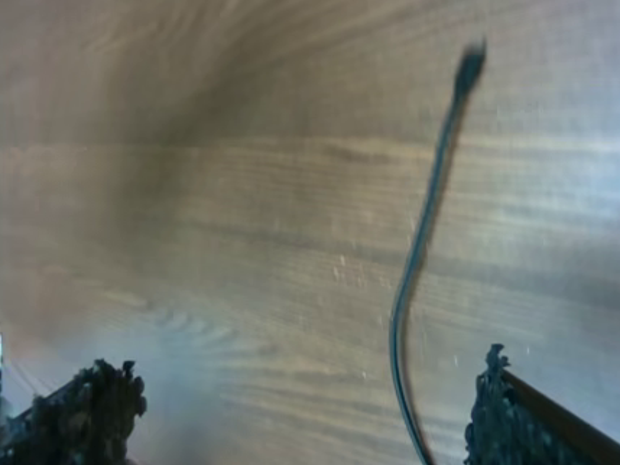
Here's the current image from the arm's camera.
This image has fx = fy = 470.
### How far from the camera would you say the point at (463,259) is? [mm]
275 millimetres

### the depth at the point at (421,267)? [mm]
292 millimetres

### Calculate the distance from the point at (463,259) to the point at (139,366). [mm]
385 millimetres

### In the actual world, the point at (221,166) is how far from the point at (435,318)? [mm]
221 millimetres

